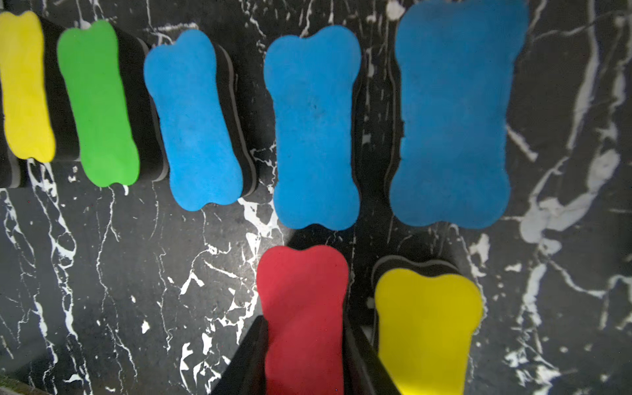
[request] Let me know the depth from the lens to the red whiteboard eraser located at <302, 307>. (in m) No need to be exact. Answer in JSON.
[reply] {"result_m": 0.09}
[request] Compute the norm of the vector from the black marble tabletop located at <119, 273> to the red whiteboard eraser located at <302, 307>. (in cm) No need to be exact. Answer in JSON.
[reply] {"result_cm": 14}
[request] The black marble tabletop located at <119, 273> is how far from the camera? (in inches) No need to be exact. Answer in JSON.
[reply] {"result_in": 6}
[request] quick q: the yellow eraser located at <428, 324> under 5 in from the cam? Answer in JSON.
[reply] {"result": true}
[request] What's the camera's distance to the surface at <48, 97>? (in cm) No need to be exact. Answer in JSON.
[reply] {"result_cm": 12}
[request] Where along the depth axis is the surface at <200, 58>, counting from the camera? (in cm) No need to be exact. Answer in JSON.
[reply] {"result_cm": 10}
